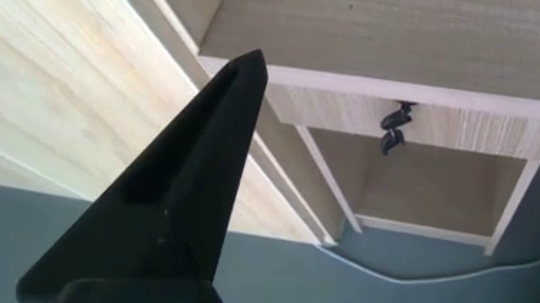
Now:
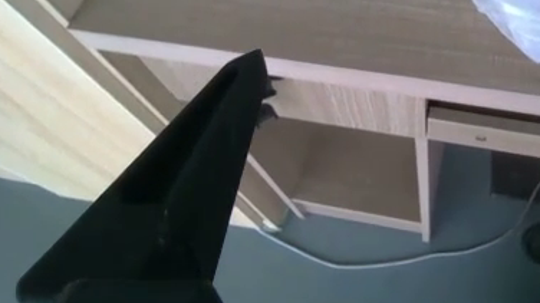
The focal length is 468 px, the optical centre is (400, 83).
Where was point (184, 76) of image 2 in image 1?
[300, 100]
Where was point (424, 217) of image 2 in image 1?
[498, 232]
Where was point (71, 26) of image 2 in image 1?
[200, 52]
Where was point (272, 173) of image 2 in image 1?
[343, 190]
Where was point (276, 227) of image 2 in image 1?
[333, 242]
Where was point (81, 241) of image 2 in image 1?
on the gripper
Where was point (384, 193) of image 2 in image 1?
[448, 207]
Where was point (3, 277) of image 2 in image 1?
hidden
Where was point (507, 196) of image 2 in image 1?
out of view
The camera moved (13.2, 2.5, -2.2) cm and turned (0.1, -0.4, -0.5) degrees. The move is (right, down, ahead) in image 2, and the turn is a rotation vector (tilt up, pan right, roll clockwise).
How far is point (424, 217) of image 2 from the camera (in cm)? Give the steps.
Same point in image 1: (498, 232)
Lens distortion: small
With the camera's turn undone = (498, 232) rotated by (-0.1, 0.4, 0.5) degrees = (500, 234)
Disparity in x = 500 - 424 = 76 px
Pixels from centre = 500 - 400 = 100 px
Depth = (focal length * move right - pixels from centre * move ahead) / disparity = (468 * 13.2 - 100 * (-2.2)) / 76 = (6177.6 - (-220)) / 76 = 6397.6 / 76 = 84.2 cm
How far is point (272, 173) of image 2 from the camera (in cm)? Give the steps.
Same point in image 1: (343, 190)
Lens distortion: small
With the camera's turn undone = (343, 190) rotated by (-0.1, 0.4, 0.5) degrees = (345, 190)
Disparity in x = 345 - 272 = 73 px
Pixels from centre = 345 - 400 = -55 px
Depth = (focal length * move right - pixels from centre * move ahead) / disparity = (468 * 13.2 - (-55) * (-2.2)) / 73 = (6177.6 - 121) / 73 = 6056.6 / 73 = 83.0 cm
